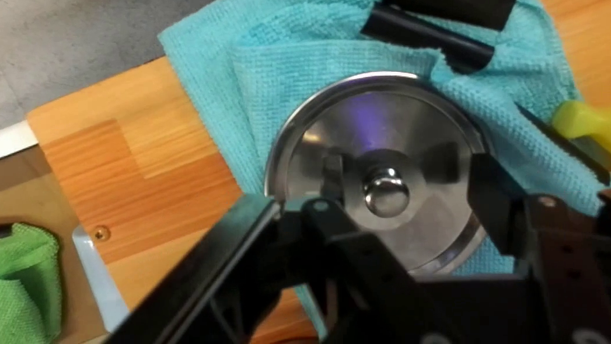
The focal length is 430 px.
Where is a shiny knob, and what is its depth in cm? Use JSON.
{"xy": [387, 195], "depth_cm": 17.5}
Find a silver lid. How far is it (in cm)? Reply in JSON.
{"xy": [426, 242], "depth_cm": 18.9}
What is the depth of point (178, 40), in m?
0.171
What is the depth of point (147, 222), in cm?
19.4
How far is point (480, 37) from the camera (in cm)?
17.0
